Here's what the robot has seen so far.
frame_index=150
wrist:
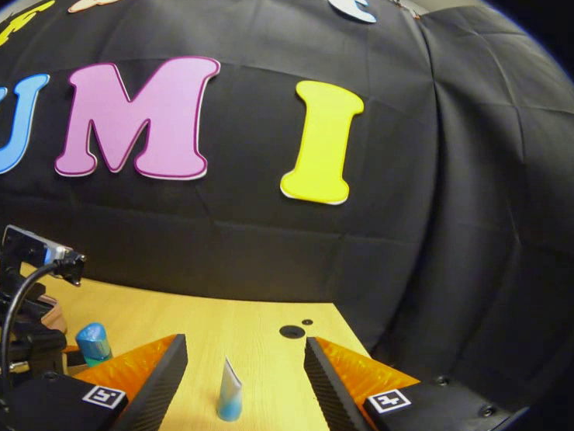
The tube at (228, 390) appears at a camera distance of 210 mm.
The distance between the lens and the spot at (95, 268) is 474 mm.
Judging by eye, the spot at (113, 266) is 482 mm from the camera.
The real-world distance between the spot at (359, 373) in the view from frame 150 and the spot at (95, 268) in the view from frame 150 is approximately 653 mm.
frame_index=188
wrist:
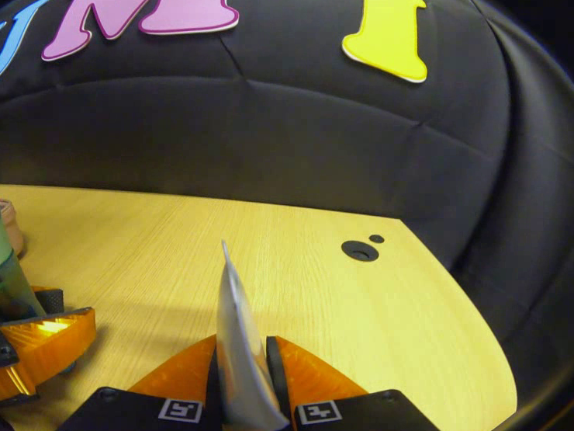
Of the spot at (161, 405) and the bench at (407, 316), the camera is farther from the bench at (407, 316).
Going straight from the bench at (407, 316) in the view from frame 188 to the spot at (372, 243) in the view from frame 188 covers 162 mm.
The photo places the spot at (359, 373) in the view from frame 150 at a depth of 90 mm.
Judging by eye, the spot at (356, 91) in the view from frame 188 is 330 mm from the camera.
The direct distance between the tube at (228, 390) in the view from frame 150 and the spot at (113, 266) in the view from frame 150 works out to 465 mm.
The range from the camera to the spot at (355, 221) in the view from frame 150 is 582 mm.
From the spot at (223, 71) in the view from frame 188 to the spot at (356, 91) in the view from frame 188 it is 201 mm.
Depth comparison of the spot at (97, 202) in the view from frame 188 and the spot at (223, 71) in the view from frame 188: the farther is the spot at (97, 202) in the view from frame 188.
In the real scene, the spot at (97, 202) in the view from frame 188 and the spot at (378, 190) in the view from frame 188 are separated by 530 mm, point to point.
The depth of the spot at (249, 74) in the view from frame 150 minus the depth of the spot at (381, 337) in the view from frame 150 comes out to -260 mm.
